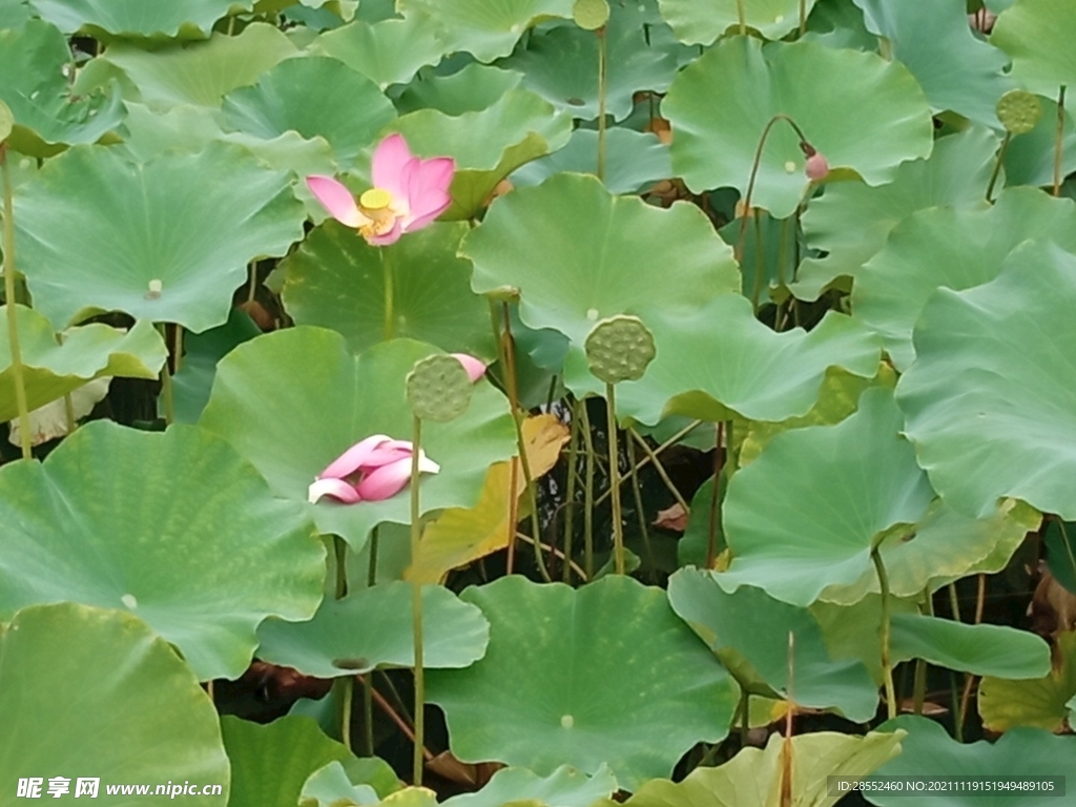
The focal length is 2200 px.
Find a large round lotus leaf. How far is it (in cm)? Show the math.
Location: (342, 410)
Edge pixels: (214, 387), (511, 455)
Size in pixels = √((511 - 214)² + (455 - 387)²) = 305 px
Real size ≈ 45.4 cm
Depth = focal length · real size / size in pixels = 2200 · 45.4 / 305 = 327.5 cm
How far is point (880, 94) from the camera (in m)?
4.06
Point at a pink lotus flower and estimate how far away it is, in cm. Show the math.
Location: (391, 193)
Edge pixels: (327, 210), (454, 172)
Size in pixels = √((454 - 327)² + (210 - 172)²) = 133 px
Real size ≈ 21.1 cm
Depth = focal length · real size / size in pixels = 2200 · 21.1 / 133 = 349.0 cm
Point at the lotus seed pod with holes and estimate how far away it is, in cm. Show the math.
Location: (438, 389)
Edge pixels: (435, 421), (442, 354)
Size in pixels = √((442 - 435)² + (421 - 354)²) = 67 px
Real size ≈ 8.5 cm
Depth = focal length · real size / size in pixels = 2200 · 8.5 / 67 = 279.1 cm
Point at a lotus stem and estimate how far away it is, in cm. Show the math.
Location: (417, 608)
Edge pixels: (414, 417), (417, 786)
Size in pixels = √((417 - 414)² + (786 - 417)²) = 369 px
Real size ≈ 49.4 cm
Depth = focal length · real size / size in pixels = 2200 · 49.4 / 369 = 294.5 cm
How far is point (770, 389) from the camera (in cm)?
334.8
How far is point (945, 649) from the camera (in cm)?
317.9
